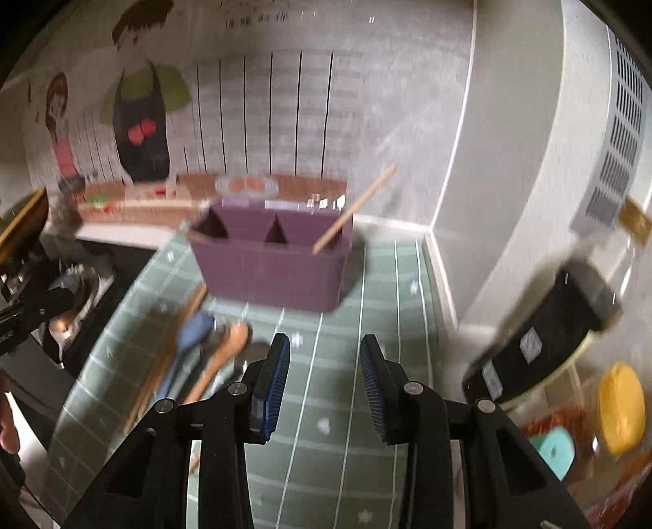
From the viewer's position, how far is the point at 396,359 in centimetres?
27.3

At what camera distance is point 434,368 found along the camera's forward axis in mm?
249

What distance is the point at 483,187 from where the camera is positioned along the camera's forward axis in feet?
0.71

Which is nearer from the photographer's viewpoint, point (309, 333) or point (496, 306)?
point (496, 306)

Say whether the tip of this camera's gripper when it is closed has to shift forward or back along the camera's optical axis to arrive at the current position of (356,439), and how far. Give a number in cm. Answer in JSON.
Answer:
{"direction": "forward", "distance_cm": 7.9}

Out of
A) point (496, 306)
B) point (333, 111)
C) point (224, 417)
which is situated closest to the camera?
point (224, 417)

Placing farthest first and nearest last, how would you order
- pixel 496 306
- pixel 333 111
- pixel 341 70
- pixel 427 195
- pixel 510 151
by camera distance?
pixel 427 195 > pixel 333 111 > pixel 341 70 > pixel 496 306 > pixel 510 151

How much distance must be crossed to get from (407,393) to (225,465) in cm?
5.9

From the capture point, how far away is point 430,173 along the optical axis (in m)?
0.33

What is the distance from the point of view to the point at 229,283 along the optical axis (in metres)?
0.30

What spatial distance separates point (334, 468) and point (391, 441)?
17.6cm

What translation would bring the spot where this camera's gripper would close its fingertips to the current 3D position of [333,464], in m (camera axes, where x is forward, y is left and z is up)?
(0.059, -0.007, -0.141)

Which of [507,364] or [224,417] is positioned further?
[507,364]

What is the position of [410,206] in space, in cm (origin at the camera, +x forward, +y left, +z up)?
(36.8, -13.4, 11.0)

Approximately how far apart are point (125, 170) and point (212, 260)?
37.6 centimetres

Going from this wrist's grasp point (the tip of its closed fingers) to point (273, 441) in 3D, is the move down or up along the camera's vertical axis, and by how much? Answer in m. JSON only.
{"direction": "down", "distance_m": 0.123}

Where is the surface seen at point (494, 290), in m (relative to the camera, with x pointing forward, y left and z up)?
(0.204, -0.165, -0.014)

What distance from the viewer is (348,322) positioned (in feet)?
1.03

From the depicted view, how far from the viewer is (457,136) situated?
276 mm

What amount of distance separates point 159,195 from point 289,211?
0.32 metres

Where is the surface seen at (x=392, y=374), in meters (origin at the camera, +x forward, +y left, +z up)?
(0.087, -0.025, -0.037)

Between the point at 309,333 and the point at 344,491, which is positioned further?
the point at 309,333

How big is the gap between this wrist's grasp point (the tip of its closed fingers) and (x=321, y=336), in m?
0.17

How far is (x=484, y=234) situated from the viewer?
0.21 m

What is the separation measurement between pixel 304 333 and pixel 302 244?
11.5 cm

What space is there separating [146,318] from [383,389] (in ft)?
1.13

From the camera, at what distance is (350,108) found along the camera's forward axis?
0.28 metres
